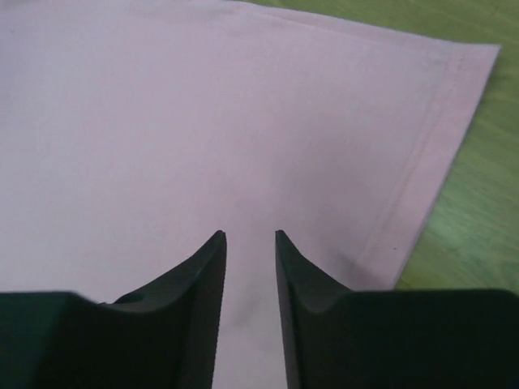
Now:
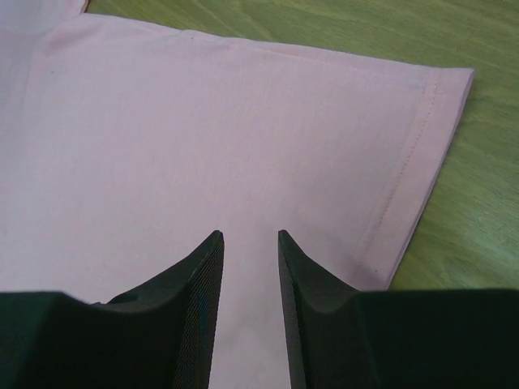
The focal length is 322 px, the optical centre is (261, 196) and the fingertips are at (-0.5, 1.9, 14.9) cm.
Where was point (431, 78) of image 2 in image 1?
[455, 54]
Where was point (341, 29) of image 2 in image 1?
out of view
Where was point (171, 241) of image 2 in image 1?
[168, 228]
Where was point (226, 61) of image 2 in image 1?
[229, 27]
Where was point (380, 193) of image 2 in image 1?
[399, 171]
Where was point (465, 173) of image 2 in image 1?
[484, 152]
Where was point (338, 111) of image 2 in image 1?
[355, 85]
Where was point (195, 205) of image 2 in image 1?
[194, 189]
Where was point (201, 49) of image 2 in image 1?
[199, 12]
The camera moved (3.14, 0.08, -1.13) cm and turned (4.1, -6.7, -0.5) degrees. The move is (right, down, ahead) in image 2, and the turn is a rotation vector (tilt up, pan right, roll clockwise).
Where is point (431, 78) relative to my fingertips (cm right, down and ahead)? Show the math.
In image 1: (455, 54)
Lens distortion: small
With the camera's turn undone = (455, 54) rotated by (-4.1, 6.7, 0.5) degrees = (505, 72)
Disparity in x = 505 − 431 = 74 px
Pixels from centre = 505 − 261 = 244 px
Depth = (focal length × move right − pixels from centre × move ahead) / disparity = (322 × 3.14 − 244 × (-1.13)) / 74 = (1011.08 − (-275.72)) / 74 = 1286.8 / 74 = 17.4 cm
Right of the camera ≈ 9.3 cm
Down from the camera ≈ -6.5 cm
From the fingertips = (right, down, depth) − fingertips = (9.3, -6.5, 17.4) − (-0.5, 1.9, 14.9) = (9.8, -8.4, 2.5) cm
Between the fingers? no
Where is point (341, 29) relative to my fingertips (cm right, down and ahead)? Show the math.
In image 1: out of view, so can't triangulate
Depth ≈ 20.4 cm
Right of the camera ≈ 5.2 cm
Down from the camera ≈ -10.7 cm
From the fingertips = (right, down, depth) − fingertips = (5.2, -10.7, 20.4) − (-0.5, 1.9, 14.9) = (5.7, -12.6, 5.5) cm
Between the fingers? no
